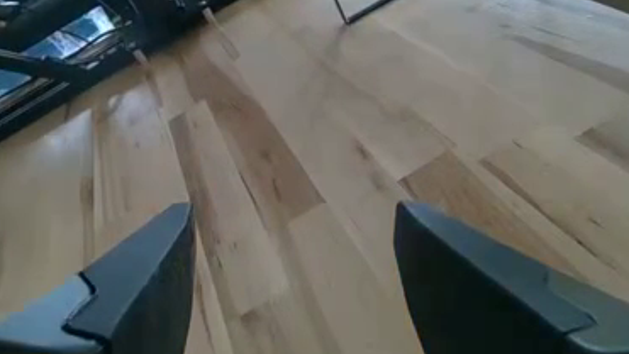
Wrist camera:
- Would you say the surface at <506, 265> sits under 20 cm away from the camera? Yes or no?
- Yes
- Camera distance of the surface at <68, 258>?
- 43.0 cm
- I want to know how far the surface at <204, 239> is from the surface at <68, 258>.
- 13.3 cm
